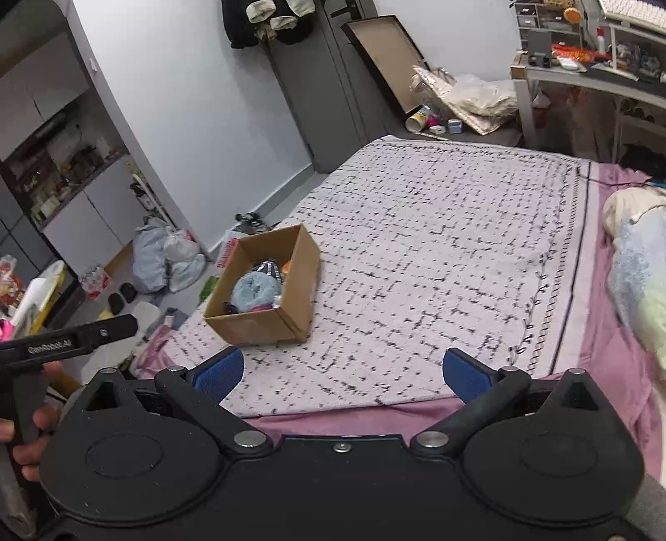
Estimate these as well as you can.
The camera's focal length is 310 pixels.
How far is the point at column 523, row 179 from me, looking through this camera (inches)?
Approximately 22.6in.
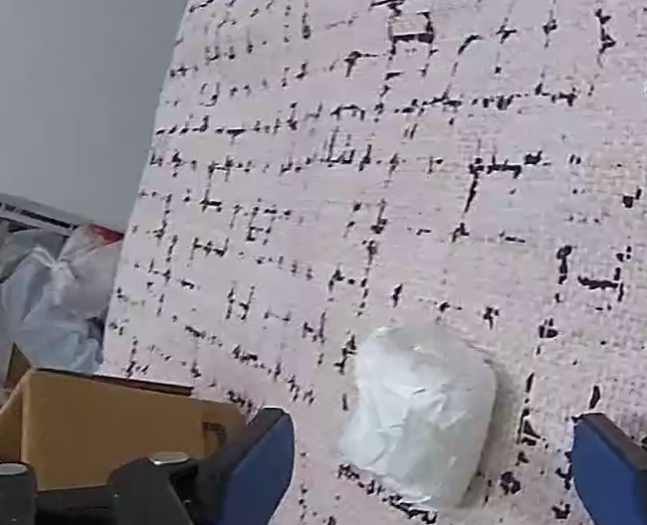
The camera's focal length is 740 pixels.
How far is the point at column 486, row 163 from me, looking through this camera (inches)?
Approximately 8.4in.
